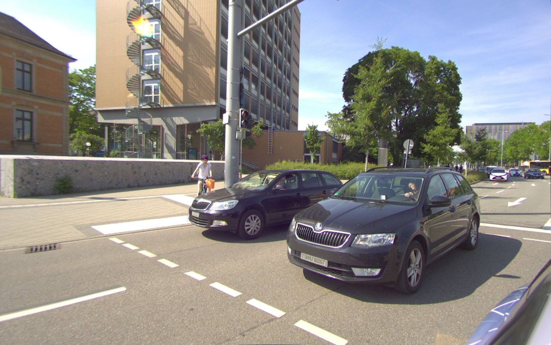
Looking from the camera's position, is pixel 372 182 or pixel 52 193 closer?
pixel 372 182

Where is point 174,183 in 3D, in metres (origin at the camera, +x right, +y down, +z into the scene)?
(-5.59, 0.79, 16.39)

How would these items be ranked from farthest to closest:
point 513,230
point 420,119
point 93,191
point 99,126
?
1. point 99,126
2. point 420,119
3. point 93,191
4. point 513,230

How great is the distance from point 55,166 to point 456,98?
42434 millimetres

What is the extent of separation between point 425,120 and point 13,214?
44410mm

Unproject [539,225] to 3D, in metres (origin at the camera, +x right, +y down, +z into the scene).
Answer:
(6.84, 1.38, 7.26)

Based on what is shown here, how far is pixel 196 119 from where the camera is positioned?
33477 mm

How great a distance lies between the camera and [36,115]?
25741 millimetres

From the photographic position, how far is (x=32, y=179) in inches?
408

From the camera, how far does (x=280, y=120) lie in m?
58.7

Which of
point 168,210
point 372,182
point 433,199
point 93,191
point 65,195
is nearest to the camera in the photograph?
point 433,199

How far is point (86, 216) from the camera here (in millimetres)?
7669

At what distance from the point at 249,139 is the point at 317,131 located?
24.0 ft

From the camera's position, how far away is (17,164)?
996cm

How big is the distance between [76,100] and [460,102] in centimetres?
6531

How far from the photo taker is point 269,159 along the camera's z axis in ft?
115

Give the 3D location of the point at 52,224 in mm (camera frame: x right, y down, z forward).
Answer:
(-5237, 1260, 6807)

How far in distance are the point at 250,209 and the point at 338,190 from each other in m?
1.91

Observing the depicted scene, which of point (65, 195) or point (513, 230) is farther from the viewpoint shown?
point (65, 195)

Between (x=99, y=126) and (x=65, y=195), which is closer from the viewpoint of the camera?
(x=65, y=195)

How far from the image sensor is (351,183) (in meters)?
5.09

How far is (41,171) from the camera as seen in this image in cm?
1062

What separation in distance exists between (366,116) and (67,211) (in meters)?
11.8
